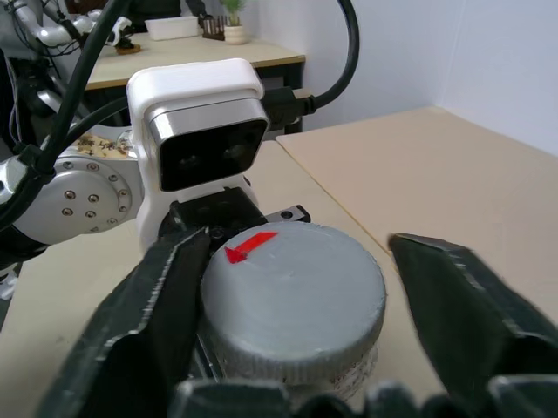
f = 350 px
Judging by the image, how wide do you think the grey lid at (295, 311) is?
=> around 44 millimetres
